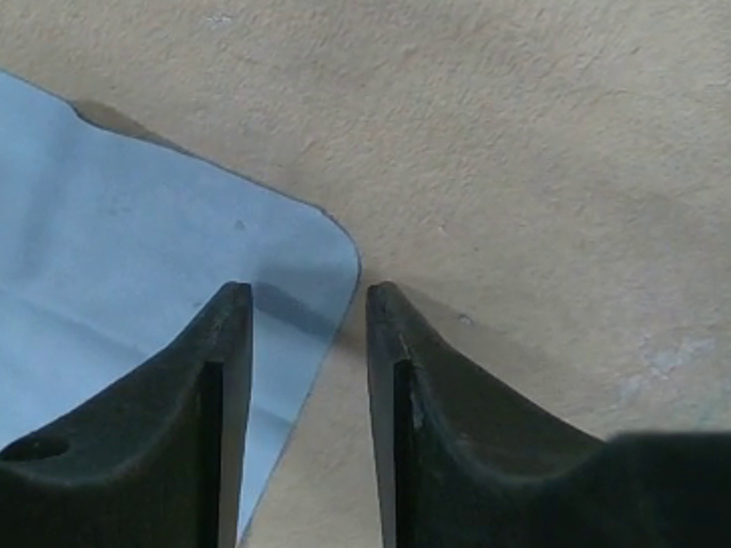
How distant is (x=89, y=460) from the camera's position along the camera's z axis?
6.9cm

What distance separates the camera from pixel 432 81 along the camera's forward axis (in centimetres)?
13.5

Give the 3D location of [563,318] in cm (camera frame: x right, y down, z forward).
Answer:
(3.7, 0.8, 15.0)

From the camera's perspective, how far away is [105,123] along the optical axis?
5.79 inches

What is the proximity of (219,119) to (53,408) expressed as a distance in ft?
0.272

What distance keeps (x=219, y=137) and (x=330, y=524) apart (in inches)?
3.59

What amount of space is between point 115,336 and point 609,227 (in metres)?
0.103

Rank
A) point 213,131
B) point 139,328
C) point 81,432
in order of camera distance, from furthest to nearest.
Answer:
1. point 139,328
2. point 213,131
3. point 81,432

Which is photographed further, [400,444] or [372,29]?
[372,29]

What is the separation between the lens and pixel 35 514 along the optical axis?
4.4 cm

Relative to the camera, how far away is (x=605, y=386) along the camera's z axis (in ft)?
0.508

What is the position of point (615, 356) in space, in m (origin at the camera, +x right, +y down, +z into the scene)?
(0.046, 0.015, 0.152)

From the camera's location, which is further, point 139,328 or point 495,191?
point 139,328

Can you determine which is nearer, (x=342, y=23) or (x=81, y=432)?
(x=81, y=432)

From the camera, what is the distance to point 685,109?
131 mm

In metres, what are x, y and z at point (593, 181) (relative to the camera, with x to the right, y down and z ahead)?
(0.039, -0.016, 0.138)

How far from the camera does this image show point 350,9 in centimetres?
13.1

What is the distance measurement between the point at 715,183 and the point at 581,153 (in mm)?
23

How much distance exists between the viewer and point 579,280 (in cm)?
14.6

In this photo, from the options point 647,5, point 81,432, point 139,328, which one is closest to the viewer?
point 81,432

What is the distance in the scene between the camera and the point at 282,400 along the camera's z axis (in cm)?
16.8

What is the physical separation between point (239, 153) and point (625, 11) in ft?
0.232

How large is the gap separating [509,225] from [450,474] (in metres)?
0.083
